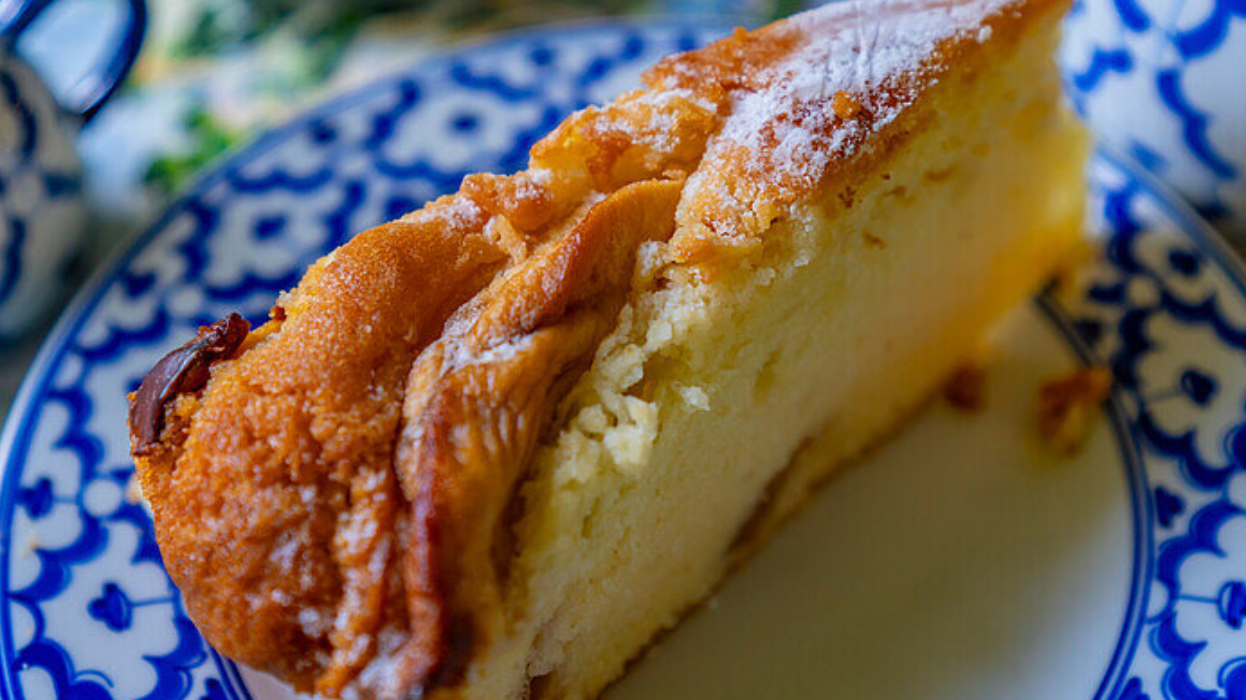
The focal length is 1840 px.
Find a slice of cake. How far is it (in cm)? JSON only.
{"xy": [607, 364], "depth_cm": 21.5}
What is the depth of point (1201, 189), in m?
0.276
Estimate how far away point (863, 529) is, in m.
0.254
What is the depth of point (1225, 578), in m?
0.236
